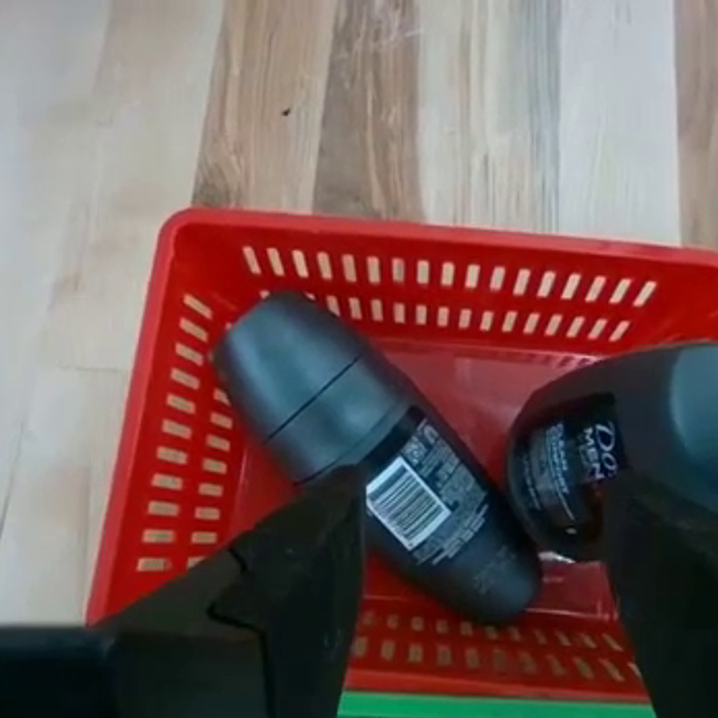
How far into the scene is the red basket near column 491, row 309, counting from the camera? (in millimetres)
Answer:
206 mm
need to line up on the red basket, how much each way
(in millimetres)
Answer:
11 mm right, 2 mm up
